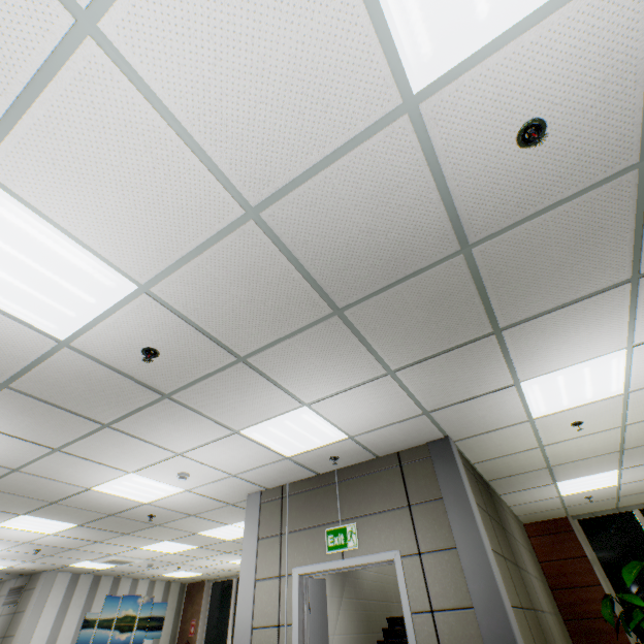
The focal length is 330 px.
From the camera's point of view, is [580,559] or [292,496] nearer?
[292,496]

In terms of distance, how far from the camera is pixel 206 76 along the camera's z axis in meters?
1.48

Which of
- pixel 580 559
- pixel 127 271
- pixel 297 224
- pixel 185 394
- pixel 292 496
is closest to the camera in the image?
pixel 297 224

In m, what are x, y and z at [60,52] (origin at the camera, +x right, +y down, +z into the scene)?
(-1.11, -1.15, 1.40)

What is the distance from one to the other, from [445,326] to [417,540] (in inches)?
107

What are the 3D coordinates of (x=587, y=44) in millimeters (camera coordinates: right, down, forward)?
(1179, -1229, 1482)

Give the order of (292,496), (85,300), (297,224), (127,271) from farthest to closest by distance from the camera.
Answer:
(292,496) > (85,300) > (127,271) > (297,224)

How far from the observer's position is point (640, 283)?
2.54 m

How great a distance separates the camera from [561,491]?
20.9 feet

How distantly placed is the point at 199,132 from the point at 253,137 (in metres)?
0.26

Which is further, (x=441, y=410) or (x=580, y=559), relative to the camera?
(x=580, y=559)

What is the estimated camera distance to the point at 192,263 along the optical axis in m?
2.19

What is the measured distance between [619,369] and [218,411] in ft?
13.8

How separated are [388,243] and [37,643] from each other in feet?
44.5

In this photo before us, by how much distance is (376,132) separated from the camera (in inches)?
66.8

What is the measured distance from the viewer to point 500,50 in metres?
1.48

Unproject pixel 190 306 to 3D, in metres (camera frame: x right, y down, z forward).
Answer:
(-0.98, -0.12, 2.45)

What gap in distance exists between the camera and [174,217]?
1948 millimetres

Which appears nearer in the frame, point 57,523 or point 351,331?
point 351,331

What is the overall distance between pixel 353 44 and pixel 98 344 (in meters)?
2.71

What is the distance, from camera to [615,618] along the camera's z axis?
6610mm

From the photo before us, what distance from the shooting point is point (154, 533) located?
701 centimetres

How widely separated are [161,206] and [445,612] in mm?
4469
